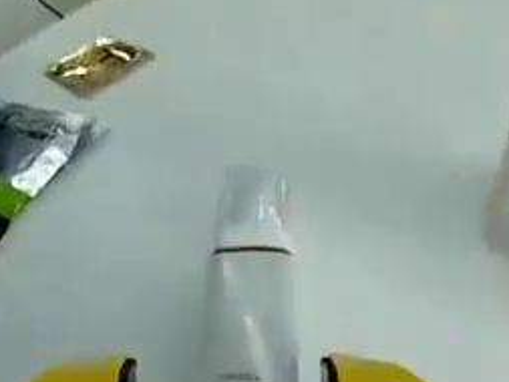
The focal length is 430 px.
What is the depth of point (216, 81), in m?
0.257
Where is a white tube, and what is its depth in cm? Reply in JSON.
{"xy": [248, 340], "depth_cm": 11.3}
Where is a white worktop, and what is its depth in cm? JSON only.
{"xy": [385, 83], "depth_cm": 24.3}
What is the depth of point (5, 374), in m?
0.132
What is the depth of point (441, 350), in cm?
12.8
